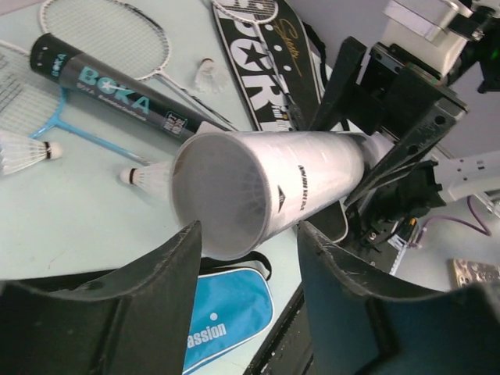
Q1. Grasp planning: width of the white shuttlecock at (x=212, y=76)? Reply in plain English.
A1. The breadth of the white shuttlecock at (x=212, y=76) is about 6.3 centimeters.

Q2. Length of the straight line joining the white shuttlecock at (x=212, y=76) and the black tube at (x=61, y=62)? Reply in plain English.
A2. The Euclidean distance from the white shuttlecock at (x=212, y=76) to the black tube at (x=61, y=62) measures 27.2 centimeters.

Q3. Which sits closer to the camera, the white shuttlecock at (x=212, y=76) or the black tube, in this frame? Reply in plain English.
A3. Between the white shuttlecock at (x=212, y=76) and the black tube, the one closer to the camera is the black tube.

